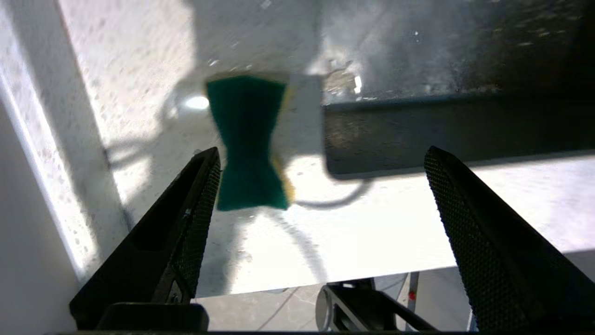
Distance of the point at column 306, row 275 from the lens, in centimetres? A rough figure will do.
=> 27
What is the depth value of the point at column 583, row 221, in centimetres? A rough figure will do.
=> 27
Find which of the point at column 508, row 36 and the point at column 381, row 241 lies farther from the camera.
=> point at column 508, row 36
